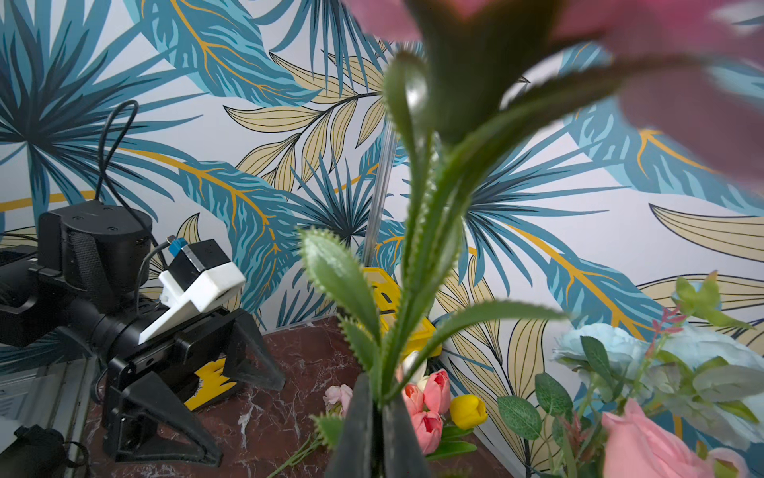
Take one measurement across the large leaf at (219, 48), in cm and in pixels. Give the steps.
Physical span ≈ 15.5 cm
Edge pixels: (195, 70), (253, 19)
Span in pixels = √((253 − 195)² + (70 − 19)²) = 77 px
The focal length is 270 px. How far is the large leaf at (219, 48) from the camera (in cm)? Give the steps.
Distance = focal length × physical span / span in pixels = 270 × 15.5 / 77 = 54.4 cm
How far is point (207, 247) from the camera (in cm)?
21.5
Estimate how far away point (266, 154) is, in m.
0.681
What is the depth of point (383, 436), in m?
0.070
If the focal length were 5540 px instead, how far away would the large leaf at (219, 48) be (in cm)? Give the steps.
Distance = focal length × physical span / span in pixels = 5540 × 15.5 / 77 = 1115.2 cm
